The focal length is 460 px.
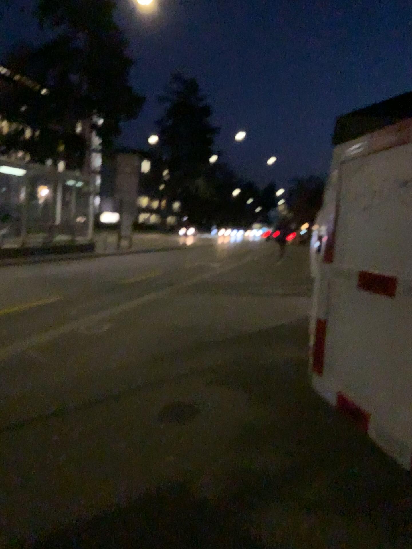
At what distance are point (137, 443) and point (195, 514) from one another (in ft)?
2.51

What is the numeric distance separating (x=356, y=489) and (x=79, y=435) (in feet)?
5.49

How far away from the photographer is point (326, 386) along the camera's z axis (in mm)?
3885

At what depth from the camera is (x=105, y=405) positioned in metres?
3.42

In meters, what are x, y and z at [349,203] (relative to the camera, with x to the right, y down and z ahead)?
(1.13, -0.51, 3.62)

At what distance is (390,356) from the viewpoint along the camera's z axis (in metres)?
2.94

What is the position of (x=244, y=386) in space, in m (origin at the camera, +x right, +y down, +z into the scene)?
(0.35, 1.04, 4.06)

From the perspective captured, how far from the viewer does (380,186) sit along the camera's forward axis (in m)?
3.21

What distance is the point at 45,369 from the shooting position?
415 centimetres

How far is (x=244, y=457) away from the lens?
2.78 meters

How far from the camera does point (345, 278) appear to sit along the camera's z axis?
3623 mm

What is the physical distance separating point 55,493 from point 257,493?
102cm

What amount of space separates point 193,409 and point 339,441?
1058 mm

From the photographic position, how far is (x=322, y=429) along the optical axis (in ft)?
10.6

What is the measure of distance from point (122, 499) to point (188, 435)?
2.67ft

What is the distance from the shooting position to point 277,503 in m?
2.31

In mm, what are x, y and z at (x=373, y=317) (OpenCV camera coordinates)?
(1154, 336, 3166)
